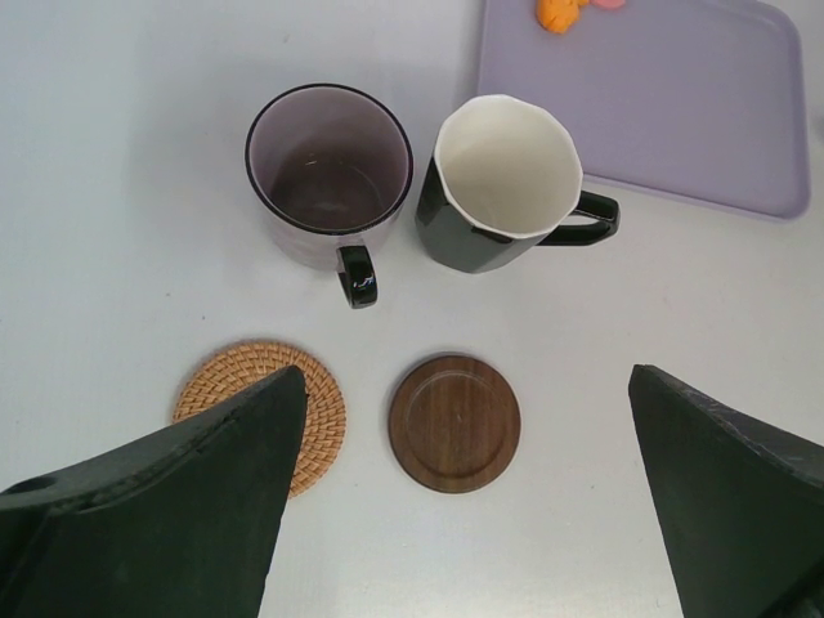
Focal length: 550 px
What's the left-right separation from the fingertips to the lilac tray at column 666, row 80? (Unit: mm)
right by 170mm
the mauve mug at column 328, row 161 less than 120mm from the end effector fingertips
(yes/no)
no
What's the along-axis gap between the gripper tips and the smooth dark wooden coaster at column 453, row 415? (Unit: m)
around 0.100m
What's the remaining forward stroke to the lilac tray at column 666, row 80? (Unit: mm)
around 377mm
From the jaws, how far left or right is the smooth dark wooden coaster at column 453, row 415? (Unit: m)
left by 0.012m
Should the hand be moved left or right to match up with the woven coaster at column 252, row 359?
left
